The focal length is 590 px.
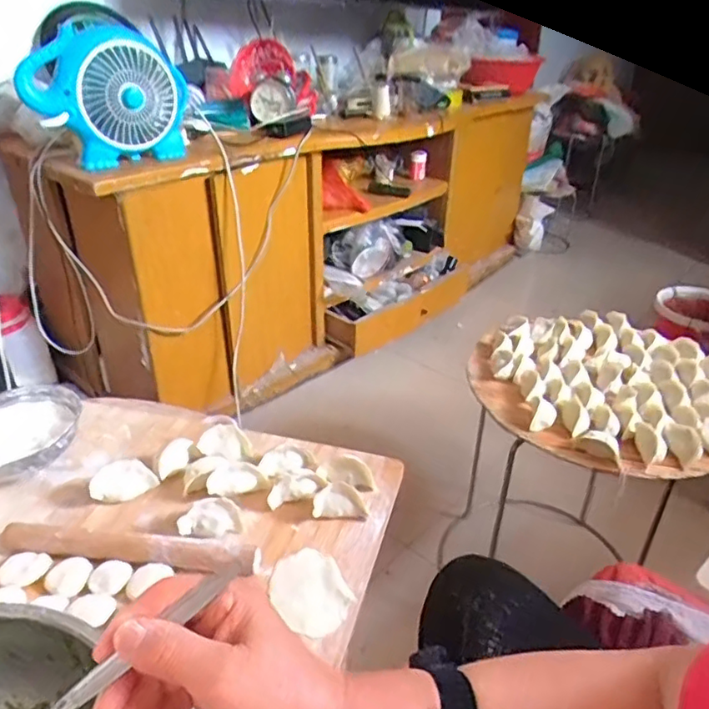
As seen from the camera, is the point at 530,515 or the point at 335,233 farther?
the point at 335,233

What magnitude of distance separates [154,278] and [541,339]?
2.647 feet

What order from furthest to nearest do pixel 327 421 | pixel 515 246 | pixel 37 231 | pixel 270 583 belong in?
pixel 515 246, pixel 327 421, pixel 37 231, pixel 270 583

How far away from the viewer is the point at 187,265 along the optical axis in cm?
131.0

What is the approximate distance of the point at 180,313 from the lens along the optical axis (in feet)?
4.35

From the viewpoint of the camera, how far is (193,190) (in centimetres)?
123.7

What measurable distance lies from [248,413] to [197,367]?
24.9cm

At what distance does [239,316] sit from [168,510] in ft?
2.88

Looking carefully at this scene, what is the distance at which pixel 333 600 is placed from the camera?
1.706ft

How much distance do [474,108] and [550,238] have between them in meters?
0.90

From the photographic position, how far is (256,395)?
1548mm

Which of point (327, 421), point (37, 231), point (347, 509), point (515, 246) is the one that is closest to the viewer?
point (347, 509)

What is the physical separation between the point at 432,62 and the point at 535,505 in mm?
1361

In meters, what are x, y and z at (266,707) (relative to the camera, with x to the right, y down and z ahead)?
(-0.041, 0.166, 0.279)

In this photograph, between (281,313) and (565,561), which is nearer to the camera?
(565,561)

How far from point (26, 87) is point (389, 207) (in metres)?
1.07

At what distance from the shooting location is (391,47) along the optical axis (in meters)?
1.87

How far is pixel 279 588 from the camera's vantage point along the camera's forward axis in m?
0.53

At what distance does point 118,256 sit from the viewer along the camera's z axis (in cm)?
121.7

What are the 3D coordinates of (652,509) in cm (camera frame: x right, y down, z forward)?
(61.4, 31.9, 121.5)

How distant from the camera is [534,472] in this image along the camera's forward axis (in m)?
1.25

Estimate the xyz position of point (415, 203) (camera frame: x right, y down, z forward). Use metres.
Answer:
(0.199, -0.491, 1.902)

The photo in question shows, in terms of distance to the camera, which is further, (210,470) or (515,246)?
(515,246)
